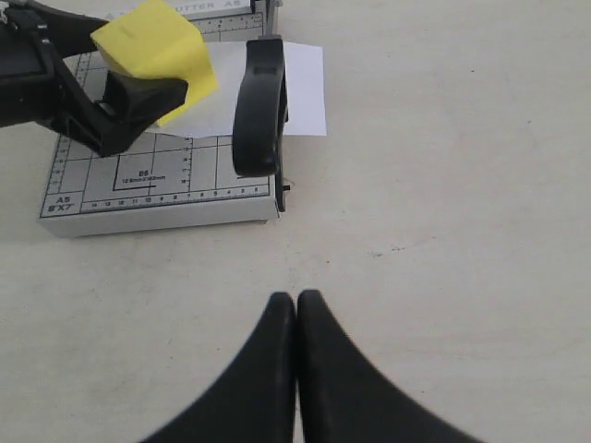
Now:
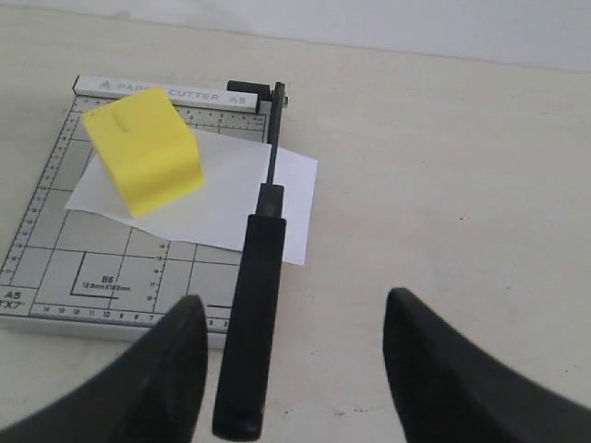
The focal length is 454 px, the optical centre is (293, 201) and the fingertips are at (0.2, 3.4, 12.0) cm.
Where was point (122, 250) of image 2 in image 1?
[151, 149]
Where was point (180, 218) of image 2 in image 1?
[199, 115]
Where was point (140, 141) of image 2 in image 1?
[148, 40]
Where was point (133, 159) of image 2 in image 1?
[144, 55]
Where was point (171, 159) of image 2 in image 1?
[178, 51]
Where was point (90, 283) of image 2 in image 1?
[129, 179]
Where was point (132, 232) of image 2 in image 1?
[157, 133]
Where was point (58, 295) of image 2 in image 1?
[102, 193]
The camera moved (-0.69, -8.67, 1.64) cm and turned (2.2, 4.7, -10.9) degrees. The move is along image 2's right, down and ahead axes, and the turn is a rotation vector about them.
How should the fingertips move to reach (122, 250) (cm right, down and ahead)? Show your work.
In image 1: (151, 149)
Lens distortion: small
Corrected for the turn = (151, 149) rotated by (-2.2, -4.7, 10.9) degrees = (121, 135)
Shift in y = 135 - 250 = -115 px
Pixels from centre = 135 - 201 = -66 px
Depth = (focal length × move down - pixels from centre × move ahead) / shift = (454 × (-8.67) - (-66) × 1.64) / (-115) = (-3936.18 - (-108.24)) / (-115) = -3827.94 / (-115) = 33.3 cm
Right of the camera = (x - centre x) × depth / focal length = (122 - 293) × 33.3 / 454 = -12.5 cm
Down from the camera = (y - centre y) × depth / focal length = (250 - 201) × 33.3 / 454 = 3.6 cm
Offset = (right, down, depth) - fingertips = (-12.5, 3.6, 33.3) - (0.2, 3.4, 12.0) = (-12.7, 0.2, 21.3) cm
Would closing now pinch that exact spot? no
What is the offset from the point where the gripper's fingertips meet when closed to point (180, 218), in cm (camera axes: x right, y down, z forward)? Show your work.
In image 1: (199, 115)
Lens distortion: small
Corrected for the turn = (199, 115) rotated by (-2.2, -4.7, 10.9) degrees = (177, 111)
Shift in y = 111 - 218 = -107 px
Pixels from centre = 111 - 201 = -90 px
Depth = (focal length × move down - pixels from centre × move ahead) / shift = (454 × (-8.67) - (-90) × 1.64) / (-107) = (-3936.18 - (-147.6)) / (-107) = -3788.58 / (-107) = 35.4 cm
Right of the camera = (x - centre x) × depth / focal length = (180 - 293) × 35.4 / 454 = -8.8 cm
Down from the camera = (y - centre y) × depth / focal length = (218 - 201) × 35.4 / 454 = 1.3 cm
Offset = (right, down, depth) - fingertips = (-8.8, 1.3, 35.4) - (0.2, 3.4, 12.0) = (-9.0, -2.1, 23.4) cm
Would closing now pinch that exact spot? no
